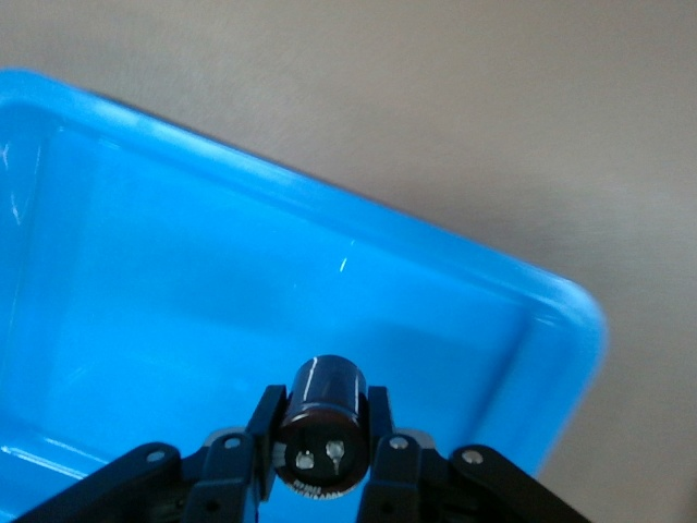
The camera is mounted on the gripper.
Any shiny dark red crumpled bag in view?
No

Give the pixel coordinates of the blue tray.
(163, 316)

